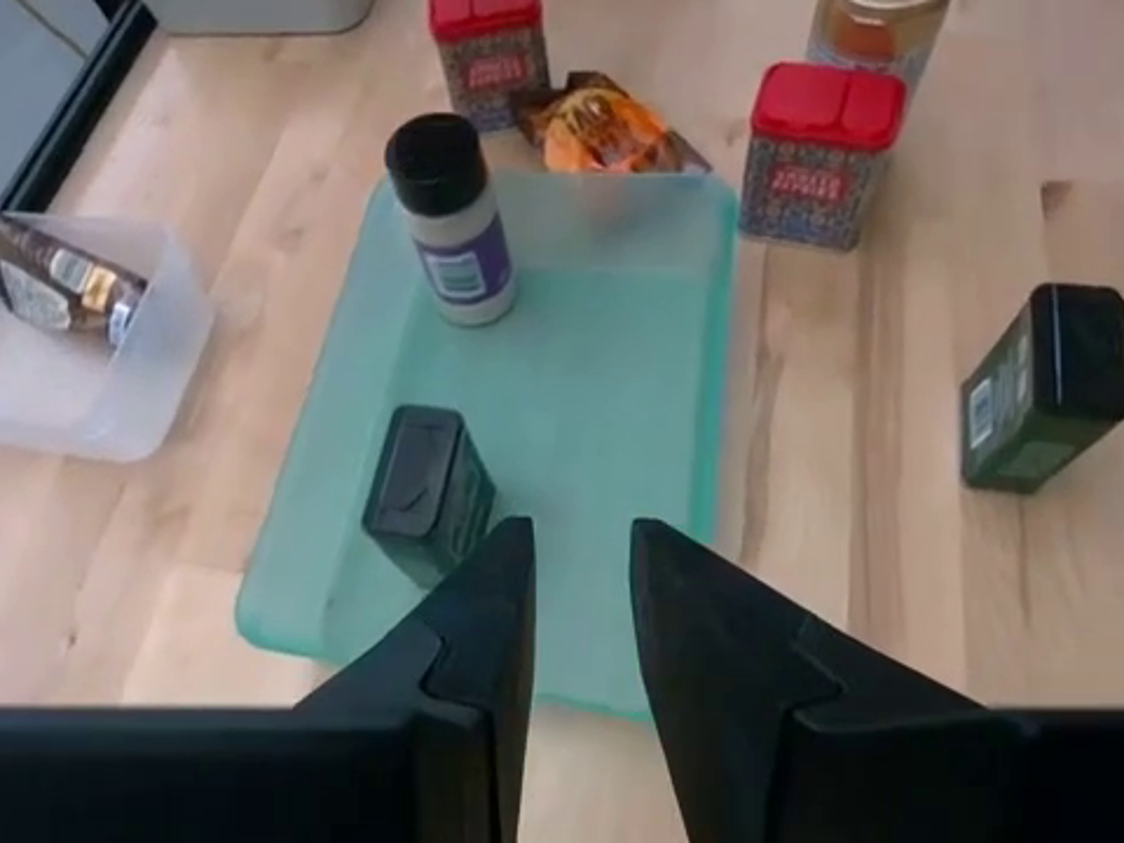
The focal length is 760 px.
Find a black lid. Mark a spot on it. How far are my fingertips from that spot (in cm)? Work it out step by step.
Where the fingertips would meet: at (575, 561), depth: about 11.0 cm
Black lid: at (434, 153), depth: about 33.7 cm
Forward = object depth - fingertip depth = 33.7 - 11.0 = 22.7 cm
Right of the fingertips: about -4.1 cm
Down from the fingertips: about -14.1 cm
Distance = sqrt(forward^2 + right^2 + down^2) = sqrt(22.7^2 + (-4.1)^2 + (-14.1)^2) = 27.0 cm
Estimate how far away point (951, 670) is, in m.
0.314
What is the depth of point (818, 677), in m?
0.062
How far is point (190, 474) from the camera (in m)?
0.417
